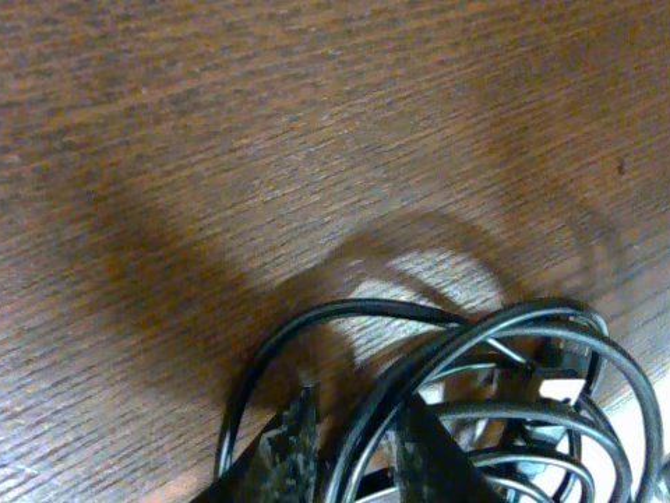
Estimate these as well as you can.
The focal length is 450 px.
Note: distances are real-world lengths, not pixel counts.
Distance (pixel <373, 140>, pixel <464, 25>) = 2.9 cm.
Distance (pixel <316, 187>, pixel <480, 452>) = 7.7 cm.
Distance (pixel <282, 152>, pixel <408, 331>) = 4.9 cm.
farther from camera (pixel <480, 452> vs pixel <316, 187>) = Pixel <480, 452>.
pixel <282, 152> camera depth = 8.1 cm.
